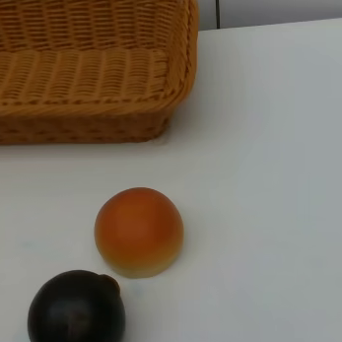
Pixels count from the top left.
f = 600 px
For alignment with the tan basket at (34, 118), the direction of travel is left.
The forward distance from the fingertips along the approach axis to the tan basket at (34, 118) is 15 inches.
